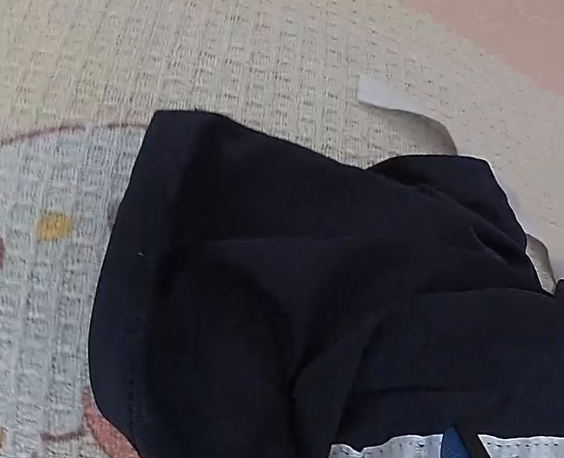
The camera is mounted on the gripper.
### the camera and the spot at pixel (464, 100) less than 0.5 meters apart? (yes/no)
yes

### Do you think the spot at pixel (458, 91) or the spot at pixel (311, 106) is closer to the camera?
the spot at pixel (311, 106)

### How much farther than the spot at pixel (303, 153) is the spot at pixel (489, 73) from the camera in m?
approx. 0.075 meters

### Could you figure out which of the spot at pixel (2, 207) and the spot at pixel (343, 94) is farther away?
the spot at pixel (343, 94)

